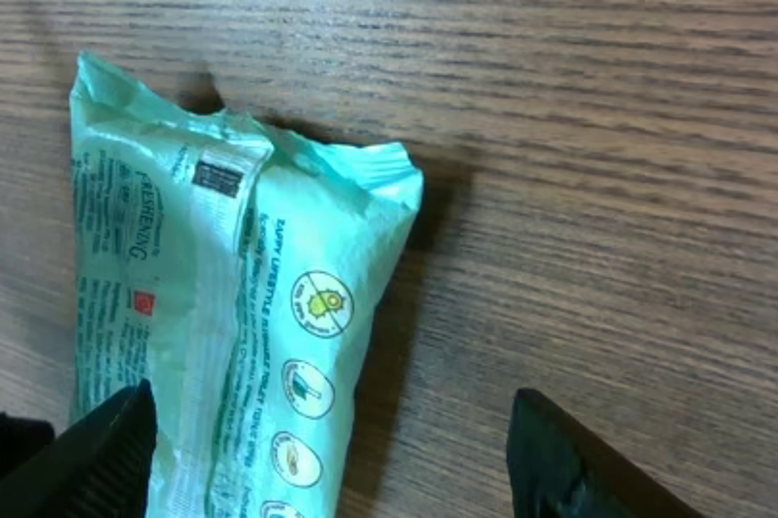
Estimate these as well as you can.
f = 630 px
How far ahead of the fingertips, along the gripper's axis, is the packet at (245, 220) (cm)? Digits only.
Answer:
3.2
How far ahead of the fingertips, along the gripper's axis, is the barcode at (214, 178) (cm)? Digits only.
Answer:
3.6
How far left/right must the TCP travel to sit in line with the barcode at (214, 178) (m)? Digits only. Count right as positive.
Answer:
-0.022
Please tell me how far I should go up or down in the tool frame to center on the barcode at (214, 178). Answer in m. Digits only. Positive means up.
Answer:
0.024
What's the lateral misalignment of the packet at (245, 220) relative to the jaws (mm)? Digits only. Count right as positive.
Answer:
-16
